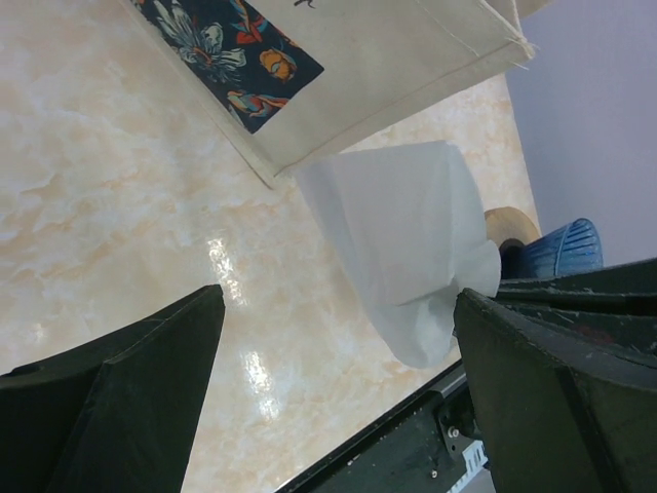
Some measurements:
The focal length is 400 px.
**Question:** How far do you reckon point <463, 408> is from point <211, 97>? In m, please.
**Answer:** 0.46 m

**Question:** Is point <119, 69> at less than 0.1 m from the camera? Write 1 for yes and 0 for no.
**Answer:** 0

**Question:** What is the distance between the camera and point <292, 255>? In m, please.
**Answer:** 0.39 m

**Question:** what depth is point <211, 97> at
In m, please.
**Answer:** 0.35 m

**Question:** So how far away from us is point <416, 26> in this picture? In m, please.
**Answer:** 0.19 m

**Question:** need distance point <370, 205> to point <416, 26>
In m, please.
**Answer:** 0.11 m

